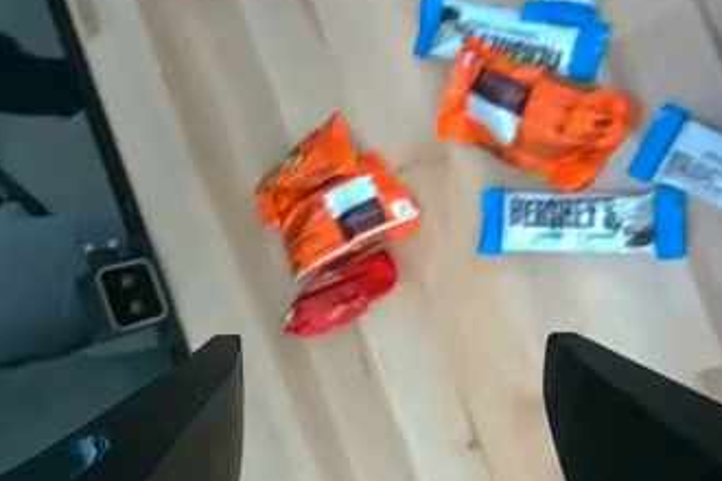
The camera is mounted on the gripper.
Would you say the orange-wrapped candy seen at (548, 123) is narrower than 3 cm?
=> No.
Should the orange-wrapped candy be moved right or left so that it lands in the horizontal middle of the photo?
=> Left.
